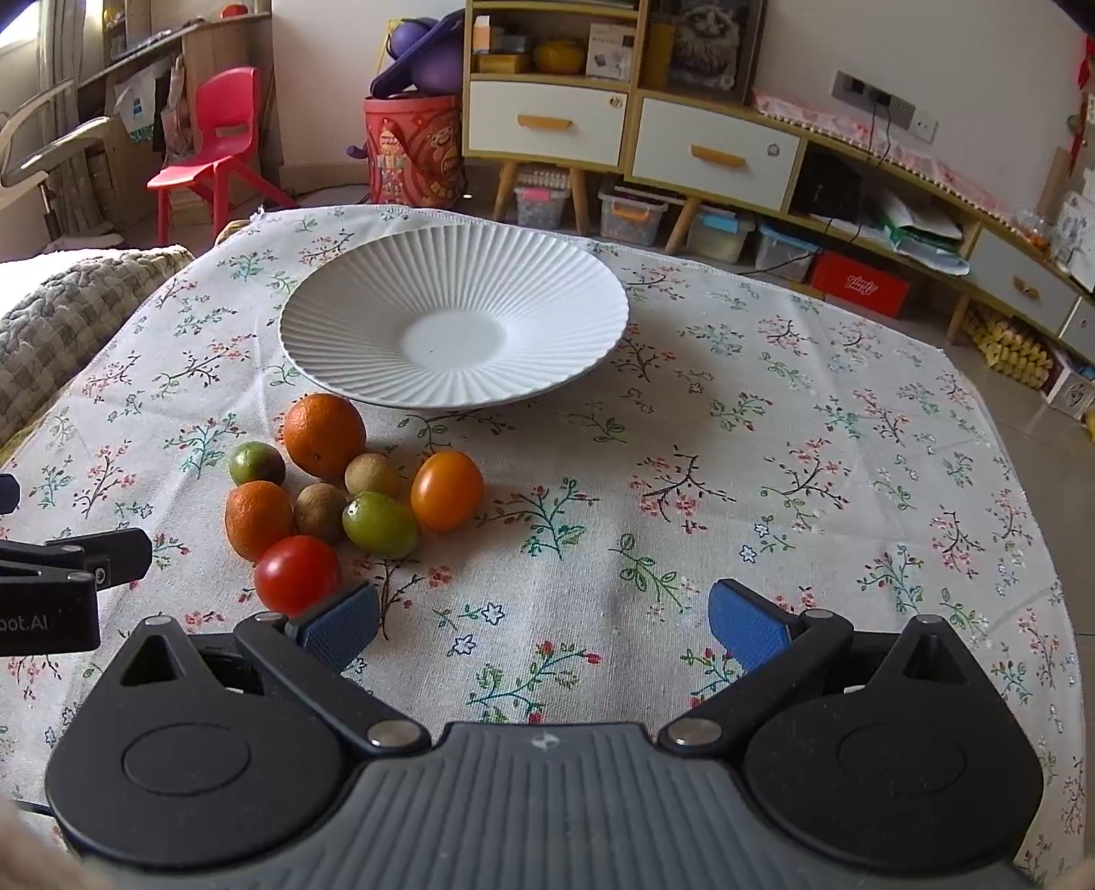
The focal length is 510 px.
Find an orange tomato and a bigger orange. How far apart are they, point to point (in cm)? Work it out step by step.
Orange tomato: at (446, 492), depth ≈ 21.5 cm
Bigger orange: at (325, 430), depth ≈ 22.3 cm
Offset in the image plane ≈ 6.7 cm
Depth offset = 22.3 - 21.5 = 0.8 cm
Total distance = sqrt(offset in the image plane^2 + depth offset^2) = sqrt(6.7^2 + 0.8^2) = 6.7 cm
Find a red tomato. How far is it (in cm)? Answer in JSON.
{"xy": [298, 569], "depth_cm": 17.8}
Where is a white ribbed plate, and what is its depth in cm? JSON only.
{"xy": [443, 316], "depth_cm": 33.0}
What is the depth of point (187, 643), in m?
0.066
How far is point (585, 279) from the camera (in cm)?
31.9
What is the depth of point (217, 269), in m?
0.361
